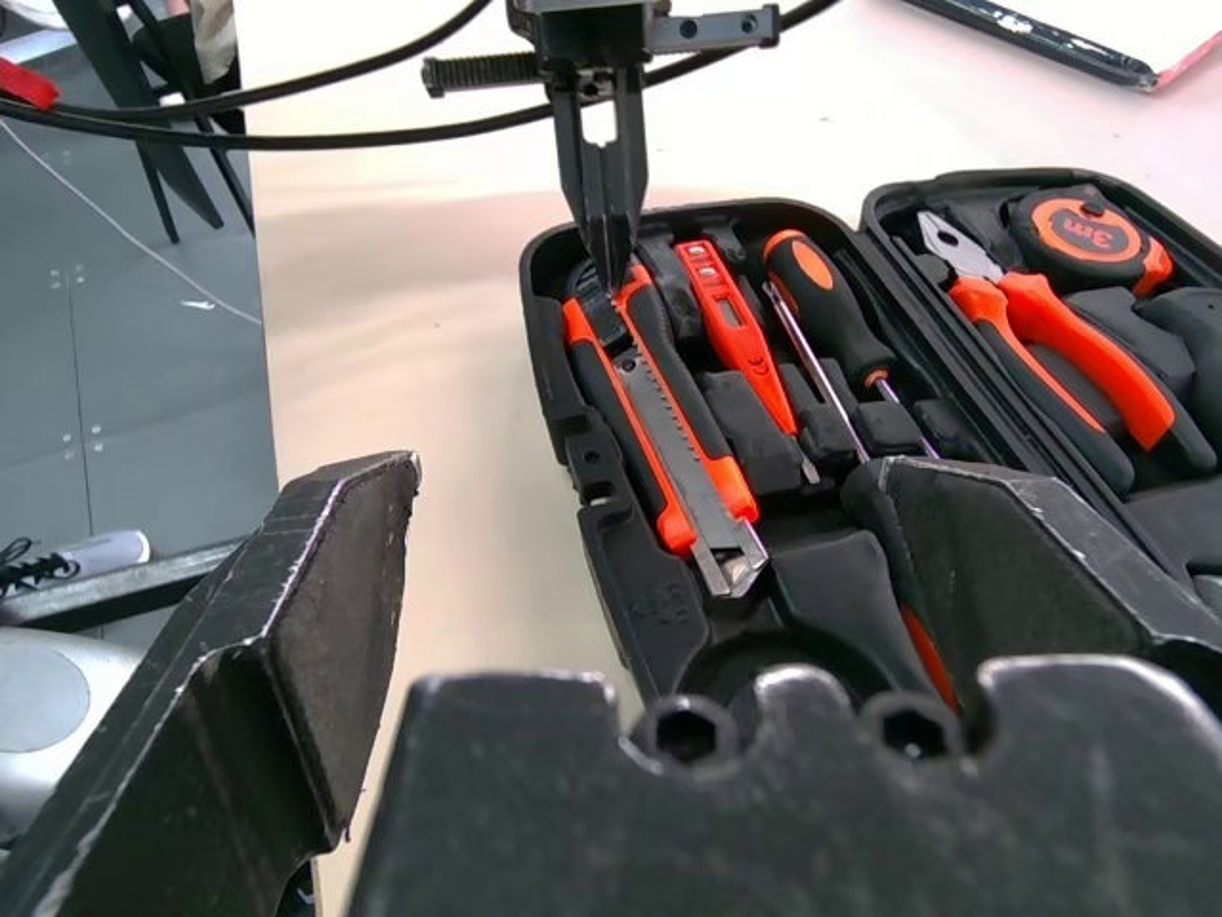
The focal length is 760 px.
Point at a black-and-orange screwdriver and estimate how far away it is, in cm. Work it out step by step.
Position in the image: (812, 285)
Endpoints: (809, 336), (857, 305)
Size in pixels = √((857 - 809)² + (336 - 305)²) = 57 px
Real size ≈ 2.1 cm
Distance from the camera = focal length × real size / size in pixels = 760 × 2.1 / 57 = 28.0 cm
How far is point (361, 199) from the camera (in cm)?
34.8
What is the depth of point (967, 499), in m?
0.082
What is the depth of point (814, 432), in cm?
24.1
